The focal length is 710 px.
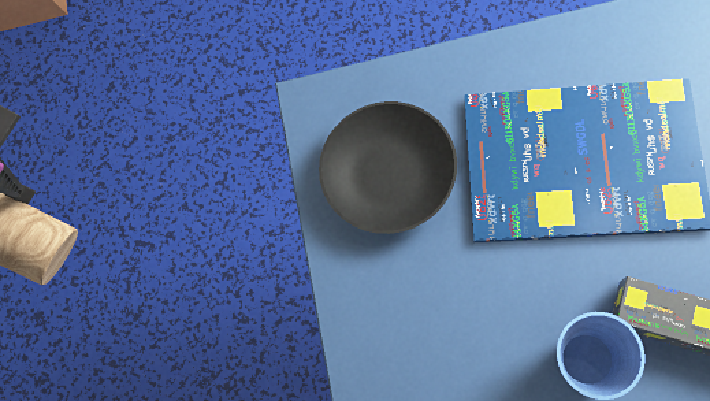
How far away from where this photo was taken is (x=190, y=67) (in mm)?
1591

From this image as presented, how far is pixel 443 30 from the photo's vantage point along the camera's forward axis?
1.519m

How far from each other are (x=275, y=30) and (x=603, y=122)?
1.007 meters

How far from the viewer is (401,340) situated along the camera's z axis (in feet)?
2.331

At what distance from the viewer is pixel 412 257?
73.1 cm

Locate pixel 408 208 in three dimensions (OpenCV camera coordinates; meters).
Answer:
(0.056, 0.009, 0.739)

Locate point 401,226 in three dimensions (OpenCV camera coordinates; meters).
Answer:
(0.048, 0.026, 0.718)

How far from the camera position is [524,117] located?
2.432ft

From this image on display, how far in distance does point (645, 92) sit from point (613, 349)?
0.887ft

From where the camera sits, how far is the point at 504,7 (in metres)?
1.512

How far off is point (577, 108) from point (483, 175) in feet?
0.406

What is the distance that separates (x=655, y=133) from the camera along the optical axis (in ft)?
2.344

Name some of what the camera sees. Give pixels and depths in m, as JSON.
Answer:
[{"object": "cylinder", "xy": [18, 237], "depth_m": 0.462}, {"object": "cup", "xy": [601, 355], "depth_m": 0.673}, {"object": "book", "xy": [586, 162], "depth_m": 0.718}]

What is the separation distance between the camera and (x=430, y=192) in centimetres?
73.7
